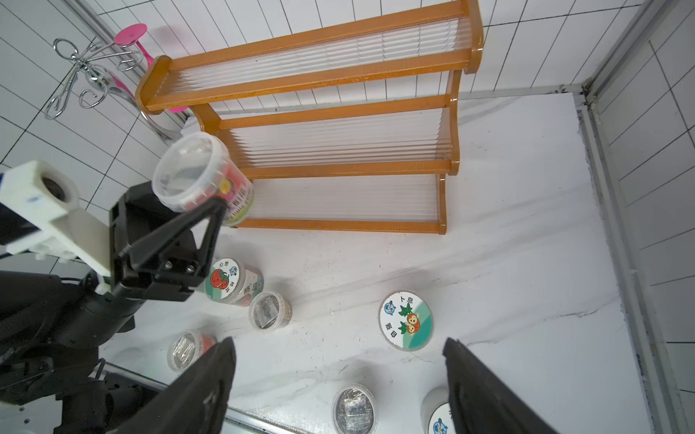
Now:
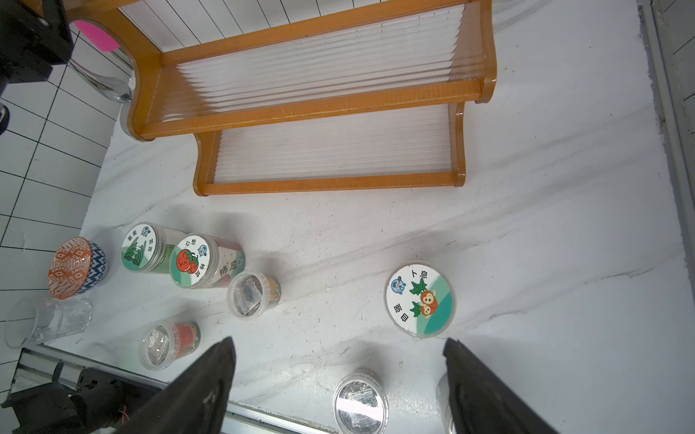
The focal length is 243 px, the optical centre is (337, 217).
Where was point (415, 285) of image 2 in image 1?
[403, 308]
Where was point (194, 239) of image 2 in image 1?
[227, 261]
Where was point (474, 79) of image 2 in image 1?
[446, 159]
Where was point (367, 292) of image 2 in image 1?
[365, 317]
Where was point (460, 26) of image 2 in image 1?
[438, 122]
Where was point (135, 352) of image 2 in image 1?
[158, 361]
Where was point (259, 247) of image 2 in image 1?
[276, 273]
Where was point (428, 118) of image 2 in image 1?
[419, 180]
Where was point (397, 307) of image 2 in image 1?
[388, 325]
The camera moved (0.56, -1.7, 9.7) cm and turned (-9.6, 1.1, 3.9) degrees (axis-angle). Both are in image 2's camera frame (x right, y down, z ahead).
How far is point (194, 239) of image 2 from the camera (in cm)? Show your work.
Match in image 1: (227, 261)
Lens distortion: small
Without the rotation = (227, 261) rotated by (9.6, -1.1, -3.9) degrees = (225, 227)
Shift in x = 225 − 194 = 31 px
Pixels from centre = 225 − 337 = -112 px
Depth = (focal length × move right − pixels from centre × move ahead) ÷ shift = (243 × 0.56 − (-112) × 9.7) ÷ 31 = (136.08 − (-1086.4)) ÷ 31 = 1222.48 ÷ 31 = 39.4 cm
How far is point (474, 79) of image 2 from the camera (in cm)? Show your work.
Match in image 1: (446, 159)
Lens distortion: small, but non-square pixels can throw off triangulation
Estimated depth ≈ 26.1 cm
